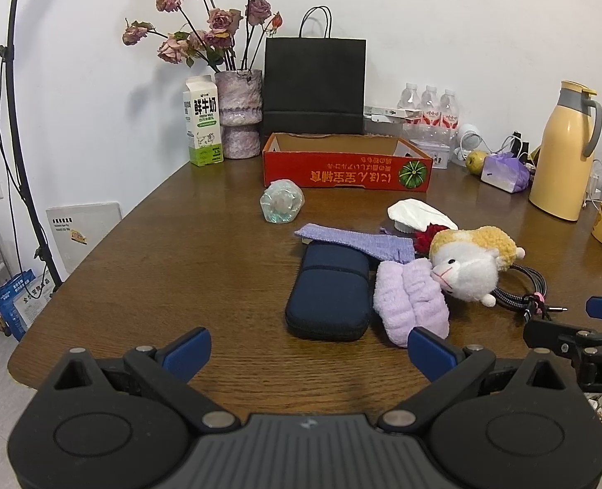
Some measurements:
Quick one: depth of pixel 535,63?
0.678m
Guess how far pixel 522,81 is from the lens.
0.720m
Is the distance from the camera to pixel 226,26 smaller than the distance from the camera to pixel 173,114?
Yes
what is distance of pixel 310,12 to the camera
0.684m
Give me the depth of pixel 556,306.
0.273m
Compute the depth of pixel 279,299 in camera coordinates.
0.301m
